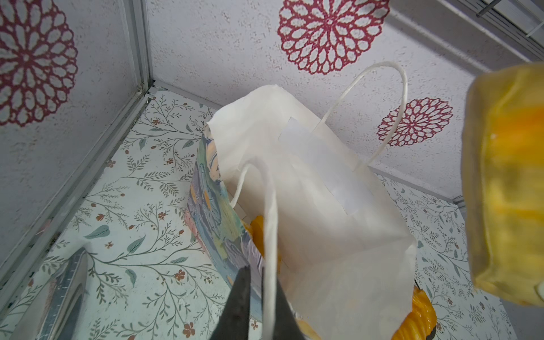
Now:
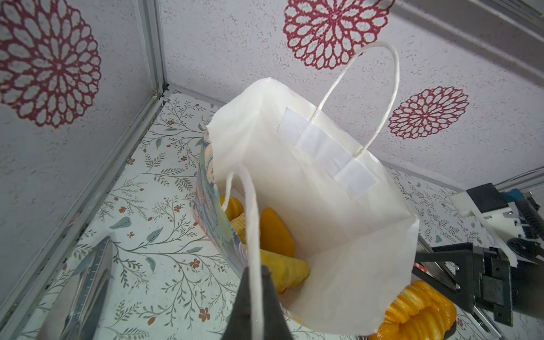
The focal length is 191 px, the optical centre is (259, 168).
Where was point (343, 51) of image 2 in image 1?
[337, 57]
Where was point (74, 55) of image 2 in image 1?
[44, 45]
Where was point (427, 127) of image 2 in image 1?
[413, 136]
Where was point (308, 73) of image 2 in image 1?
[301, 77]
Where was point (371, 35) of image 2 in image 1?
[365, 43]
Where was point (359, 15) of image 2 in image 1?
[355, 22]
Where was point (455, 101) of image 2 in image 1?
[440, 112]
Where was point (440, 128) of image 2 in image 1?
[425, 137]
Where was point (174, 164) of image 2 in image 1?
[159, 167]
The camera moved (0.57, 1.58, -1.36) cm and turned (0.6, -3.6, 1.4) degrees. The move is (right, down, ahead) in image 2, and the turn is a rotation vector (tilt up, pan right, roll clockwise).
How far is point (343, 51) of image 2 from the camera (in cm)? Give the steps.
Same point in image 1: (337, 57)
Lens distortion: small, but non-square pixels can throw off triangulation
Estimated depth ≈ 43.6 cm
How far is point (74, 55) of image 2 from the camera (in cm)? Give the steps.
Same point in image 1: (44, 45)
Lens distortion: small, but non-square pixels can throw off triangulation
Estimated depth ≈ 29.7 cm
